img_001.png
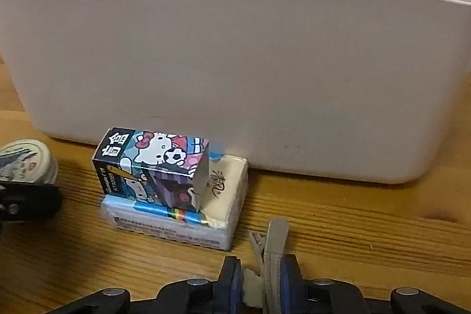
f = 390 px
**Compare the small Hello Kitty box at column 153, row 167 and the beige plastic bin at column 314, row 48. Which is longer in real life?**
beige plastic bin

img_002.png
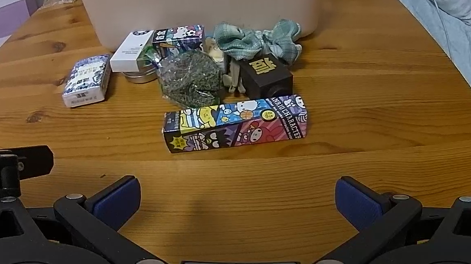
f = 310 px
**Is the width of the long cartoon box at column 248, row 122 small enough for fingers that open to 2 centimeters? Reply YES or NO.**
NO.

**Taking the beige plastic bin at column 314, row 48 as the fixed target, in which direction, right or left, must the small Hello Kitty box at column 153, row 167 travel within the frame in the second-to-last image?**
right

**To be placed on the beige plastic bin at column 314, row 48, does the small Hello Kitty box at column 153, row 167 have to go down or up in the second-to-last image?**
up

